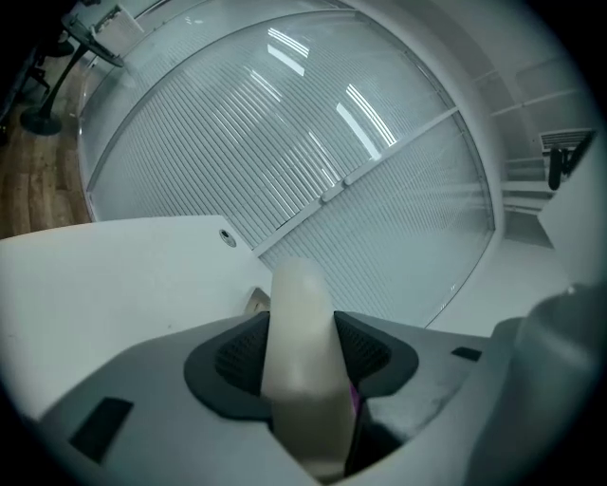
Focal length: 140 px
Query: Give the depth of the surface at [399, 279] relative to the camera. No need to be exact. Answer in a sentence.
Result: Measured from the camera, the surface at [399, 279] is 25 inches away.
Query: I want the one farther from the camera, the surface at [271, 214] or the handset at [300, 323]. Answer in a sentence.
Result: Depth comparison of the surface at [271, 214] and the handset at [300, 323]: the farther is the surface at [271, 214].
Query: Taking 1 inch as the threshold, is the surface at [368, 339] beyond it from the camera? (Y/N)
Result: Y
Query: What is the distance between the camera and the surface at [215, 262]? No need to be exact. Answer in a sentence.
Result: The estimated depth of the surface at [215, 262] from the camera is 11 inches.
Query: How far would I have to move to get from the handset at [300, 323] to the surface at [399, 279] in a straight line? No need to be exact. Answer in a sentence.
Result: The handset at [300, 323] and the surface at [399, 279] are 30 inches apart.
Query: How much farther off is the surface at [248, 252] than the surface at [223, 289]? No need to be exact. Answer in a sentence.
Result: Along the optical axis, the surface at [248, 252] is offset behind the surface at [223, 289] by 9 inches.
